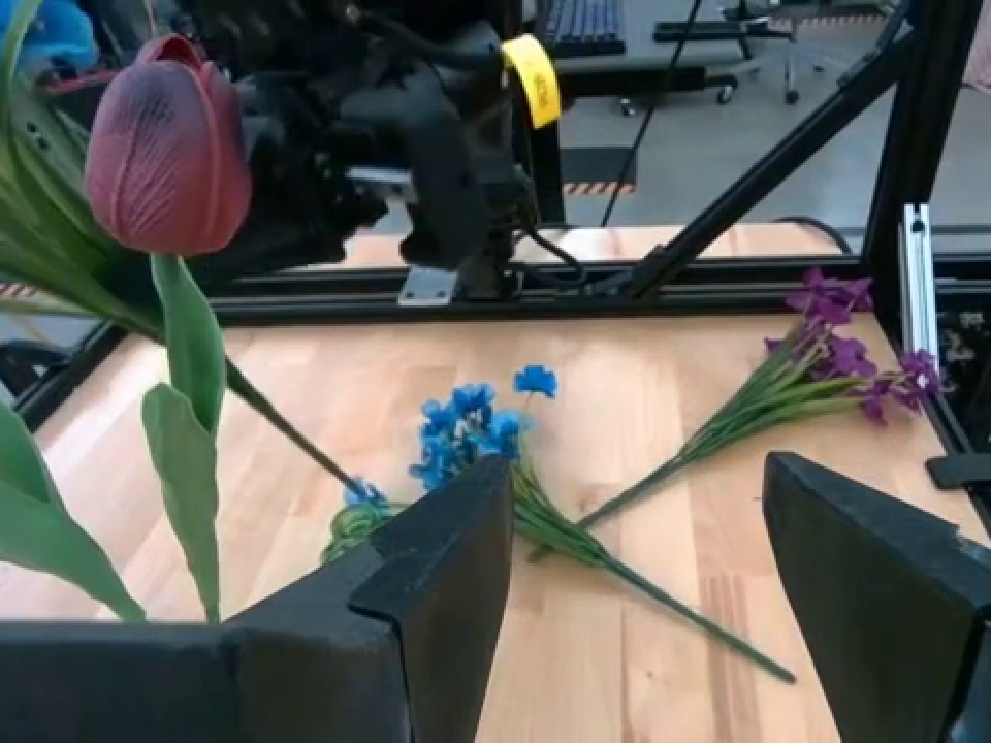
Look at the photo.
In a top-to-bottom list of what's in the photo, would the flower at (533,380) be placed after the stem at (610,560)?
no
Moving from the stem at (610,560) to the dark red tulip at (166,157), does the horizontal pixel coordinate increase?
no
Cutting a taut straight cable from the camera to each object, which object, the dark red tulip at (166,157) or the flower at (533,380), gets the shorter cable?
the dark red tulip
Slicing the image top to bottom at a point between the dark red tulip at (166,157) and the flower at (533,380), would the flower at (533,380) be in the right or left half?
right
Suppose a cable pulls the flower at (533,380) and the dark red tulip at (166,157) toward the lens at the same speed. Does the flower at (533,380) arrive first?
no
